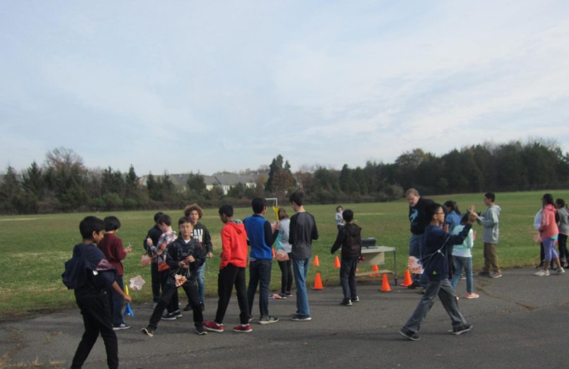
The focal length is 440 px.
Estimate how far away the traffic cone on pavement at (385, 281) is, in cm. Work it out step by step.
Endpoints: (385, 273), (385, 292)
Real span ≈ 39.4 cm
Apparent span = 292 - 273 = 19 px
Distance = focal length × real span / apparent span = 440 × 39.4 / 19 = 912.4 cm
